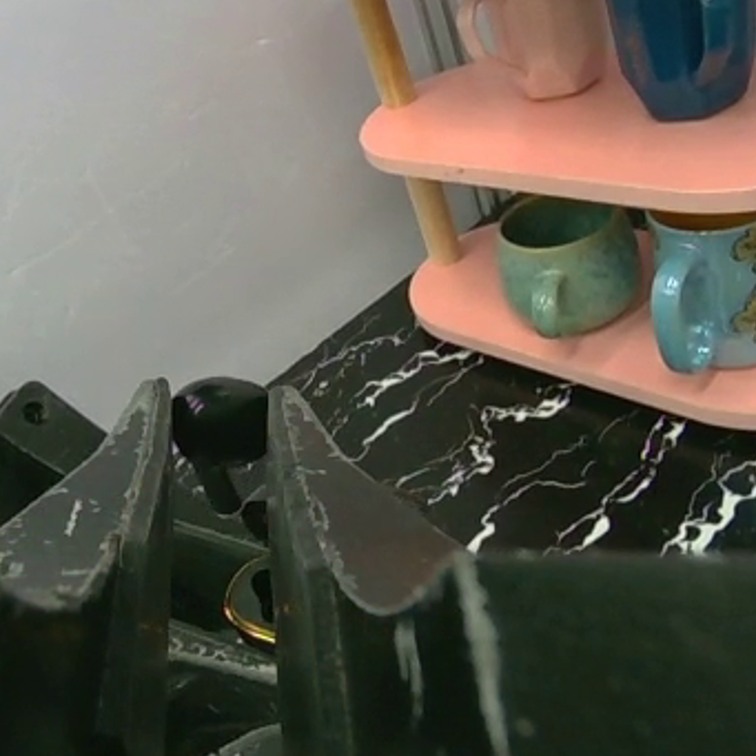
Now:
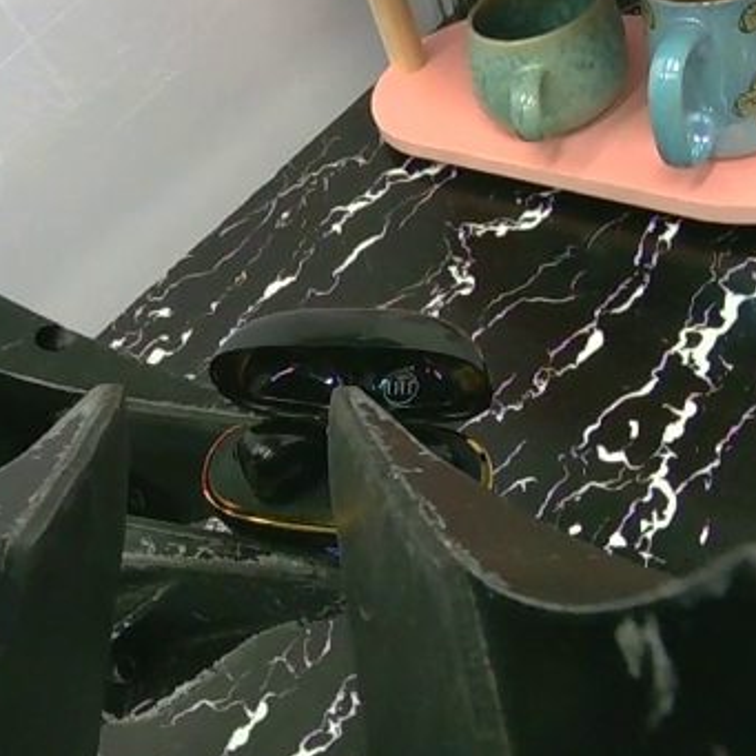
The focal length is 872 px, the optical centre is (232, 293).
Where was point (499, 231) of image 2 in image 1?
[519, 417]
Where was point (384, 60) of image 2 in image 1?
[423, 253]
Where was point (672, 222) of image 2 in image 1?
[678, 422]
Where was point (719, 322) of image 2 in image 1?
[717, 519]
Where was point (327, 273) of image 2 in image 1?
[357, 442]
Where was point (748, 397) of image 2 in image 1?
hidden
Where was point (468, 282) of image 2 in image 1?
[488, 462]
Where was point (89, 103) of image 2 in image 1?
[155, 269]
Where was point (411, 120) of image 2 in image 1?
[443, 308]
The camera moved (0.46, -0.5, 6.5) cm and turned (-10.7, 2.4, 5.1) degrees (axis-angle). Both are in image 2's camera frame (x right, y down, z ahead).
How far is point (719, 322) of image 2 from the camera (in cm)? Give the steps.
Same point in image 1: (717, 519)
Lens distortion: small
Without the rotation = (717, 519) rotated by (10.7, -2.4, -5.1) degrees = (669, 309)
Shift in x = 669 − 719 = -50 px
Pixels from centre = 669 − 232 = 437 px
Depth = (focal length × move right − pixels from centre × move ahead) / shift = (872 × 0.46 − 437 × 6.5) / (-50) = (401.12 − 2840.5) / (-50) = -2439.38 / (-50) = 48.8 cm
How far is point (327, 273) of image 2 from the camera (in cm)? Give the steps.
Same point in image 1: (357, 442)
Lens distortion: small
Without the rotation = (357, 442) rotated by (10.7, -2.4, -5.1) degrees = (324, 268)
Shift in y = 268 − 273 = -5 px, too small to triangulate
Depth ≈ 66.1 cm
